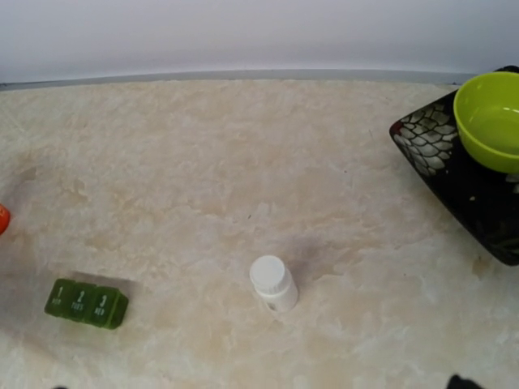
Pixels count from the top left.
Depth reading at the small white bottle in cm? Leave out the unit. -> 32.4
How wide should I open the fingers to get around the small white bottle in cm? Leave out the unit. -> 3.2
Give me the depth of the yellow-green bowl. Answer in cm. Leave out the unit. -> 39.3
